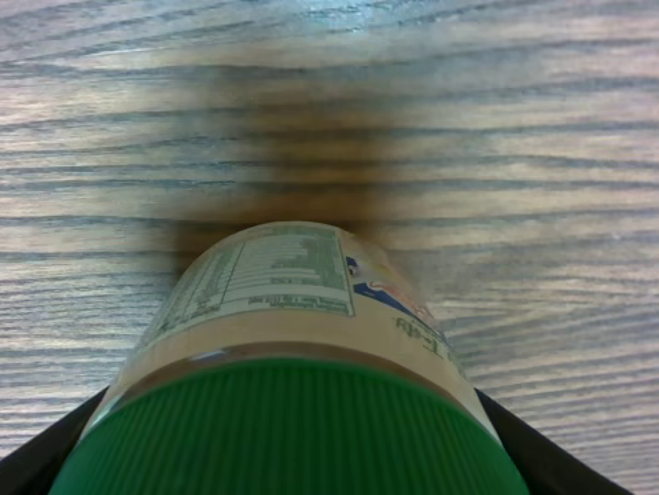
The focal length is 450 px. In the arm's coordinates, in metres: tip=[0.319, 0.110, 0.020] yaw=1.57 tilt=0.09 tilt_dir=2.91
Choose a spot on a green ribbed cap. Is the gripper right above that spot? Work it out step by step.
Green ribbed cap: at (288, 426)
Where the gripper would land: (296, 340)
Error right in the picture ≈ -0.001 m
Error up in the picture ≈ 0.025 m (as if seen from straight overhead; perspective puts the point's pixel below the landing spot)
Picture right, in the arm's axes = (cos(yaw), sin(yaw)) = (cos(1.57), sin(1.57)) = (0.001, 1.000)
Picture up, in the arm's axes = (-sin(yaw), cos(yaw)) = (-1.000, 0.001)
Move = error right × picture right + error up × picture up = -0.001 × (0.001, 1.000) + 0.025 × (-1.000, 0.001) = (-0.025, -0.001) m
Target = tip + move = (0.319, 0.110) + (-0.025, -0.001) = (0.294, 0.109) m
Length of the move = √((-0.025)² + (-0.001)²) = 0.025 m
Lined up (within 0.02 m)? 0.025 ≥ 0.02, so no
